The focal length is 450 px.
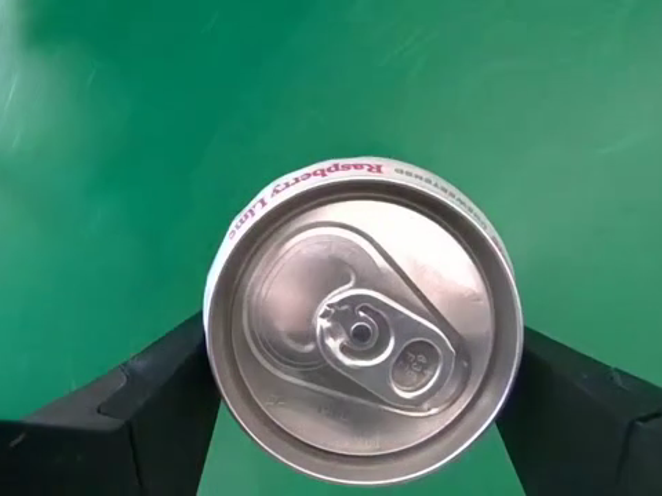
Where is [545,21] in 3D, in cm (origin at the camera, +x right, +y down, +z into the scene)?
(10.5, -11.2, 22.4)

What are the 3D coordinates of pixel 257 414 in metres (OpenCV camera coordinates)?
(-0.014, 0.032, 0.086)

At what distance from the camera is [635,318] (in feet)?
0.70

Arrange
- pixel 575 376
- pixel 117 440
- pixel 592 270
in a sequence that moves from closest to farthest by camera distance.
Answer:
1. pixel 117 440
2. pixel 575 376
3. pixel 592 270

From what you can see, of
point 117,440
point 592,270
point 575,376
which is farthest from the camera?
point 592,270

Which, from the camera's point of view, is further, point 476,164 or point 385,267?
point 476,164

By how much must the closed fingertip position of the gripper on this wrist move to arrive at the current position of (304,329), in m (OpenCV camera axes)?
(-0.010, -0.005, -0.025)

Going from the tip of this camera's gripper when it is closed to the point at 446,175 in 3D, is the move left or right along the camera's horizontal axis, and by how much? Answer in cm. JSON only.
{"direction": "right", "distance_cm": 5.2}

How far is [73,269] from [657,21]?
1.063 ft

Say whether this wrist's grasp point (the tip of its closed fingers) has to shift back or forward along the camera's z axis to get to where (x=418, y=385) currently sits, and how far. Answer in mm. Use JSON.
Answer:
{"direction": "back", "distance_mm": 25}

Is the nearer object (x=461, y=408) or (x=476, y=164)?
(x=461, y=408)

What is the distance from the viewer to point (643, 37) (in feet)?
0.71

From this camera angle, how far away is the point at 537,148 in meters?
0.22

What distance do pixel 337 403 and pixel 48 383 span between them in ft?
0.76

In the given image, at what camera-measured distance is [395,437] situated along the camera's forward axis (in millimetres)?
85

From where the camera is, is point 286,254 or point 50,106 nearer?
point 286,254

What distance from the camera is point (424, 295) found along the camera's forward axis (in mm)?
84

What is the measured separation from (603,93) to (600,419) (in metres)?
0.20

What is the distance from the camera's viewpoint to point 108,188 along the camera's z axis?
0.25 meters

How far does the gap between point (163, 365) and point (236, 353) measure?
1.6 cm

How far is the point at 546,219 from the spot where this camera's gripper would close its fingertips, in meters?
0.15

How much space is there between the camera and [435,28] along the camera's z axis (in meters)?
0.23

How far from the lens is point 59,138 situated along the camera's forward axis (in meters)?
0.25

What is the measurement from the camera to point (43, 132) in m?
0.25

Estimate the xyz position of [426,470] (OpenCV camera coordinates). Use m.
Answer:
(0.018, 0.042, 0.083)

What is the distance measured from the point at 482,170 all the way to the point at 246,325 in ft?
0.57
